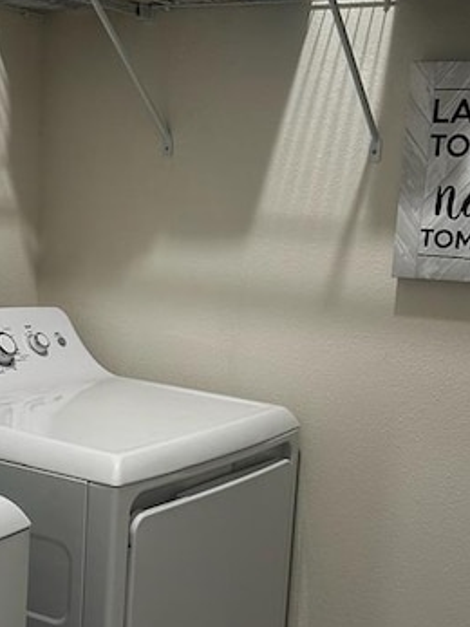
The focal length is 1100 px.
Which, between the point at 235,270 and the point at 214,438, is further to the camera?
the point at 235,270

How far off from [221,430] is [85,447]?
0.32 metres

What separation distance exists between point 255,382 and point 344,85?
649mm

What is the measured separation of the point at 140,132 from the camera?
251 centimetres

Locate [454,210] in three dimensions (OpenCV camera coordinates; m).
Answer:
(0.42, -0.19, 2.16)

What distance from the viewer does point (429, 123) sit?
2171 millimetres

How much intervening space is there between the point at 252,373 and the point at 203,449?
1.57 ft

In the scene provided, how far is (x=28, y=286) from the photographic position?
2.63 meters

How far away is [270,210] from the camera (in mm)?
2370

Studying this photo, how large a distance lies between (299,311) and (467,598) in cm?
67

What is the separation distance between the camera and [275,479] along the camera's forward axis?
223 centimetres

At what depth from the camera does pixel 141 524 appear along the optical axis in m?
1.81

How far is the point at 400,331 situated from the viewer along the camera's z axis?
2247 millimetres

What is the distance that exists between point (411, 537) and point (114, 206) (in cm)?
99

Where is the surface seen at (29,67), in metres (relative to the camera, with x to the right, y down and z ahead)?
(-0.48, -0.58, 2.58)

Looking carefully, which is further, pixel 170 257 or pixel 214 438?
pixel 170 257

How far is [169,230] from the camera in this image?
249 cm

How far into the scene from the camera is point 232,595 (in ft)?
6.96

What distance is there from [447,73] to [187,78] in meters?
0.59

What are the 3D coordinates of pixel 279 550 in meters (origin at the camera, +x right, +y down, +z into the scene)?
(0.09, 0.50, 2.30)

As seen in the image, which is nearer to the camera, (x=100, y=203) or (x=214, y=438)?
(x=214, y=438)
